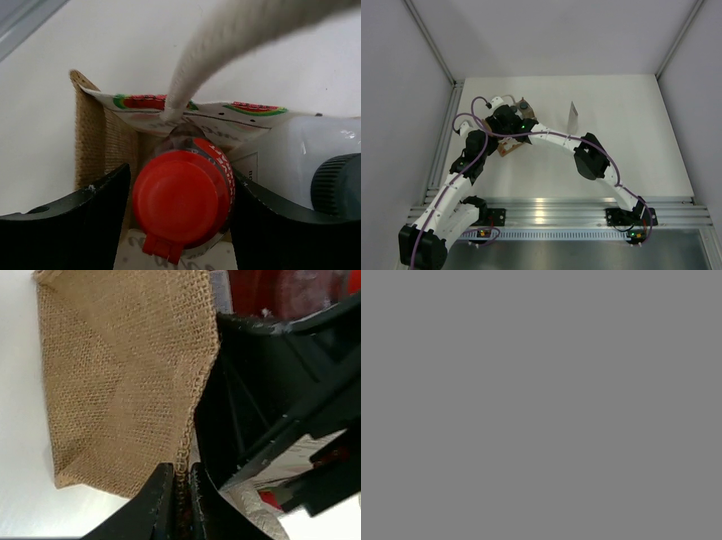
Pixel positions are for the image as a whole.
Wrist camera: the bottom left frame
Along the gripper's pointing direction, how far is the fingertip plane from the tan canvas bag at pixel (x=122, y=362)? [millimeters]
approx. 60 mm
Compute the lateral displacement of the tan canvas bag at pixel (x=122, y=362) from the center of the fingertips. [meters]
0.028 m left
